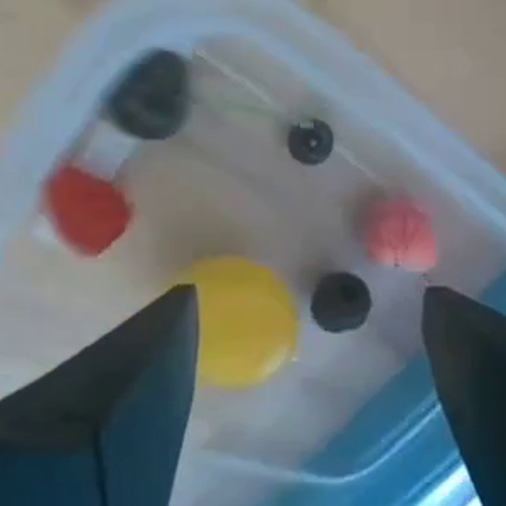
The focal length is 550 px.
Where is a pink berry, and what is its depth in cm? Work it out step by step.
Position in the image: (398, 233)
Edge pixels: (365, 235), (434, 235)
Span in the image = 434 − 365 = 69 px
Actual span ≈ 2.6 cm
Depth = focal length × actual span ÷ span in the image = 550 × 2.6 ÷ 69 = 20.7 cm
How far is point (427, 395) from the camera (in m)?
0.29
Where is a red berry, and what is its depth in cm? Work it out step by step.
Position in the image: (86, 206)
Edge pixels: (47, 181), (120, 236)
Span in the image = √((120 − 47)² + (236 − 181)²) = 91 px
Actual span ≈ 2.7 cm
Depth = focal length × actual span ÷ span in the image = 550 × 2.7 ÷ 91 = 16.3 cm
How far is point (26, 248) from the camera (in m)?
0.18
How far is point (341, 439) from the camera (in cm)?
29.2
